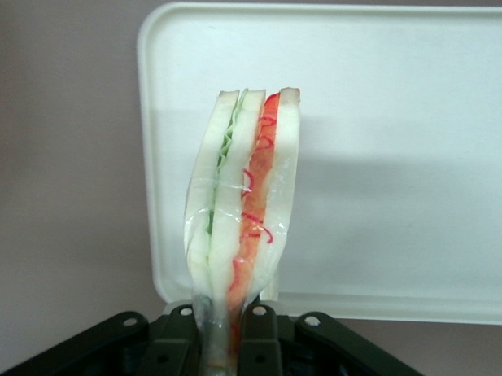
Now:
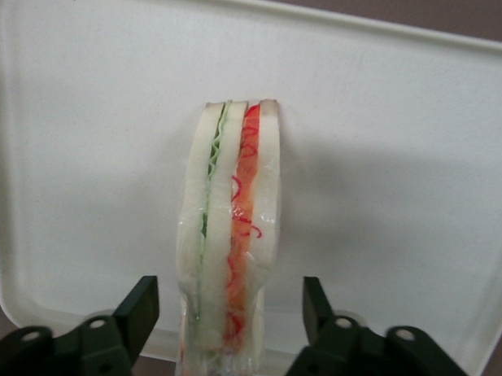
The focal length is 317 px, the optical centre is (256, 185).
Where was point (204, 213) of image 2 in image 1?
moved
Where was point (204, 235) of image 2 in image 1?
moved
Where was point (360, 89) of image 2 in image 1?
[442, 62]
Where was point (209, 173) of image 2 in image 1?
moved
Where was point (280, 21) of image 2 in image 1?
[374, 19]
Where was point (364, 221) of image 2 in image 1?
[455, 170]
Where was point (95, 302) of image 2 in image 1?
hidden
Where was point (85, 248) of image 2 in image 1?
hidden
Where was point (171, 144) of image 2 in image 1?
hidden
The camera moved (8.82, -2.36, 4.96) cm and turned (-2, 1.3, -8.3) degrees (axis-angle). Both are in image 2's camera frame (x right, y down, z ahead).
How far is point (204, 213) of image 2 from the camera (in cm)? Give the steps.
Match in image 1: it moved, so can't triangulate
Depth by eye ≈ 14.8 cm
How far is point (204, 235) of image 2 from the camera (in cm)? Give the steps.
Match in image 1: it moved, so can't triangulate
Depth by eye ≈ 14.6 cm
